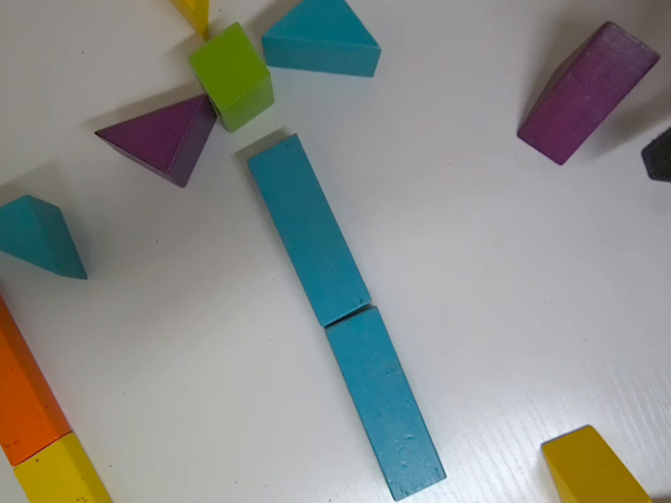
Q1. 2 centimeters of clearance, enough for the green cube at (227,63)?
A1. no

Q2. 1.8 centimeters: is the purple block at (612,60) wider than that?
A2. yes

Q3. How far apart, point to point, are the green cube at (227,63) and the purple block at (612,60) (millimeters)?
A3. roughly 181 millimeters

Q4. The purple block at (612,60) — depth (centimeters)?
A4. It's roughly 21.3 centimeters from the lens.

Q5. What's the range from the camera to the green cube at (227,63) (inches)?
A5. I'd estimate 8.6 inches.

